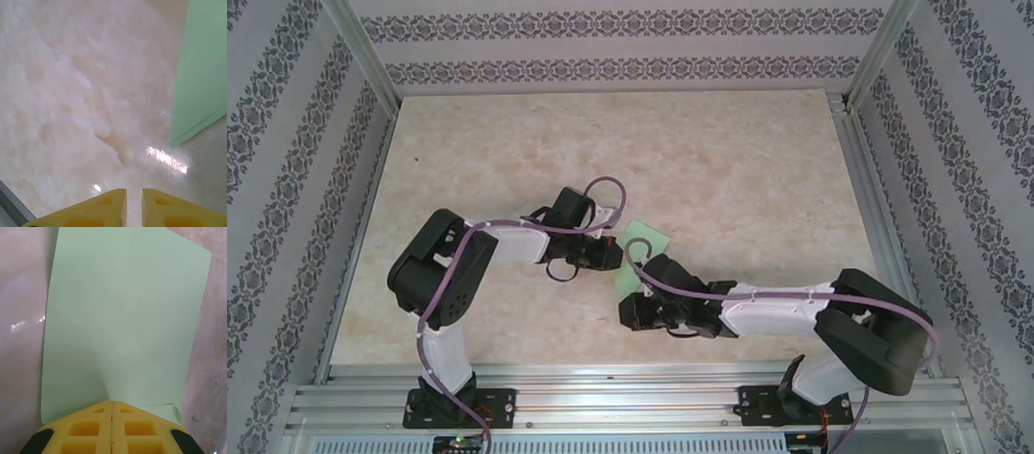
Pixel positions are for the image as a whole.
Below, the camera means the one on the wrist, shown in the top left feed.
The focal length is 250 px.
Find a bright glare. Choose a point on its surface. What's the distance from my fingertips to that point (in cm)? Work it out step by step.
Where the fingertips would meet: pixel (135, 200), depth ≈ 9.3 cm
Bright glare: pixel (168, 159), depth ≈ 11.4 cm
Ahead = object depth - fingertip depth = 11.4 - 9.3 = 2.1 cm
Right of the fingertips ≈ 1.5 cm
Down from the fingertips ≈ -1.1 cm
Total distance = √(ahead² + right² + down²) = √(2.1² + 1.5² + (-1.1)²) = 2.8 cm
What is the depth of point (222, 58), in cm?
9.8
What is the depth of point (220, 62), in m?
0.098
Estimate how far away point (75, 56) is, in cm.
14.8
